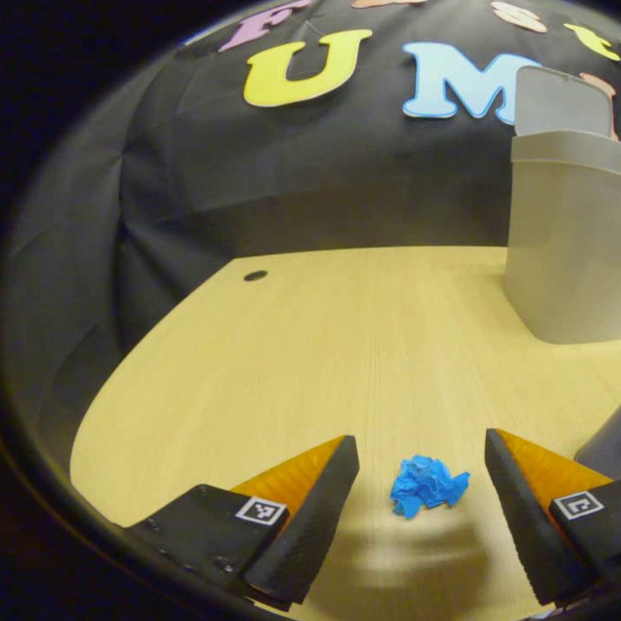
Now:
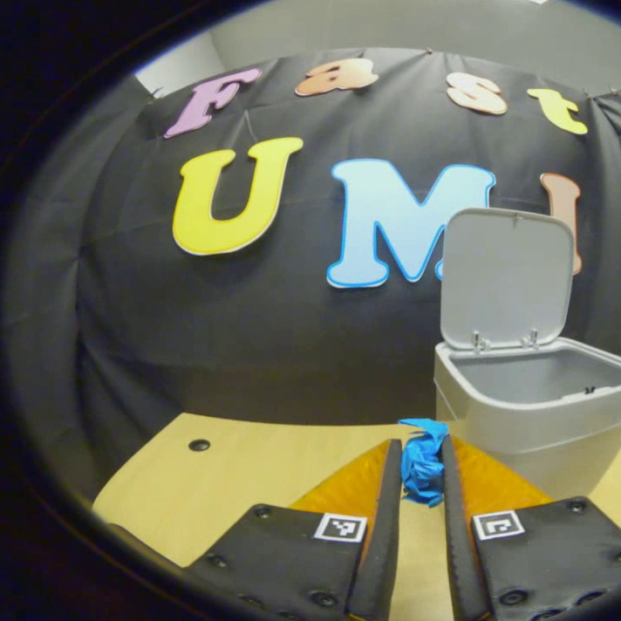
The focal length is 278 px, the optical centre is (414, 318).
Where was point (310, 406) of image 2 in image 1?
[375, 231]
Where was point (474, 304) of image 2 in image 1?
[540, 124]
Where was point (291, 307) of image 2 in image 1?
[366, 139]
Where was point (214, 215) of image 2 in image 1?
[290, 79]
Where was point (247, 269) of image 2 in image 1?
[320, 113]
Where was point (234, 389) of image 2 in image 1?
[298, 220]
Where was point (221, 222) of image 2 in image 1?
[298, 82]
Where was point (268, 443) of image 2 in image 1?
[336, 260]
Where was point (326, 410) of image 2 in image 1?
[390, 234]
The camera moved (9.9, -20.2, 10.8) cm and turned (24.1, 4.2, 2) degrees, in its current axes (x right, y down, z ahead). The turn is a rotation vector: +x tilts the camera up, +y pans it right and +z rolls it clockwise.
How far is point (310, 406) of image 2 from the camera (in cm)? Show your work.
In image 1: (375, 231)
Lens distortion: too large to triangulate
Depth ≈ 63.5 cm
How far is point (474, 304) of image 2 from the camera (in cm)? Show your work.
In image 1: (540, 124)
Lens distortion: too large to triangulate
Depth ≈ 38.7 cm
